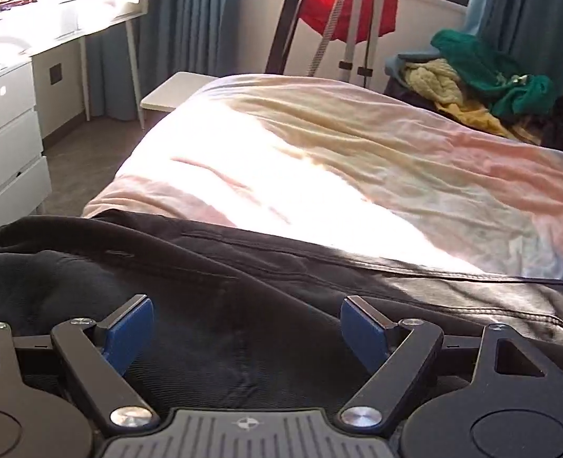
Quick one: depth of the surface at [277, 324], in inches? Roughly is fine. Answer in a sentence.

Its depth is about 10 inches.

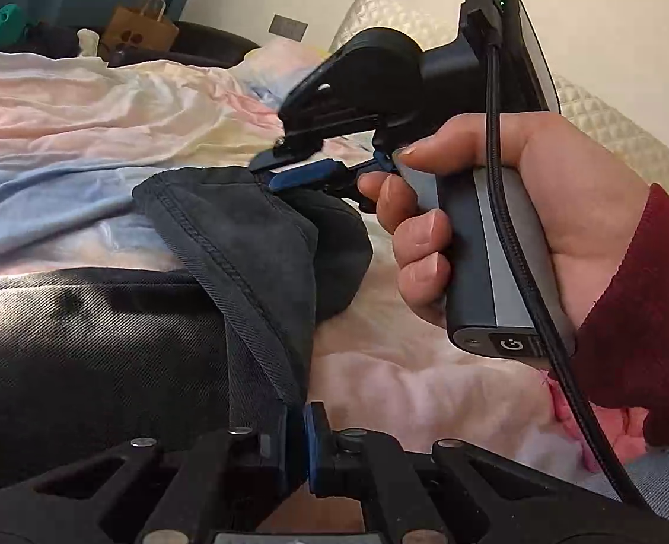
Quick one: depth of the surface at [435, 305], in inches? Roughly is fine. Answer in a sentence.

Its depth is about 7 inches.

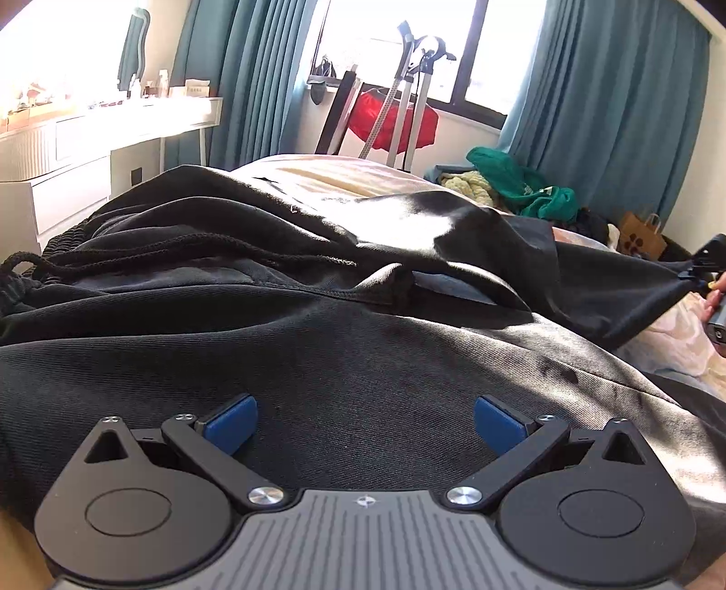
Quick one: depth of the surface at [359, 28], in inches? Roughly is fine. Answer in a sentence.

Its depth is about 55 inches.

